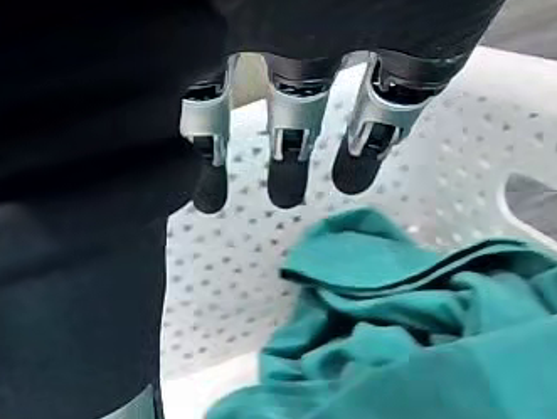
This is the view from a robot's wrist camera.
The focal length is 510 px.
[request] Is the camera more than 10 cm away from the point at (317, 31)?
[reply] no
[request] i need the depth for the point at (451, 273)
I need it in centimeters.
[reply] Roughly 23.2 cm.
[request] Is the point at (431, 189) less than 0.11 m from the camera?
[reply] no
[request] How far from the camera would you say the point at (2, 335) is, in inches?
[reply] It's 1.9 in away.
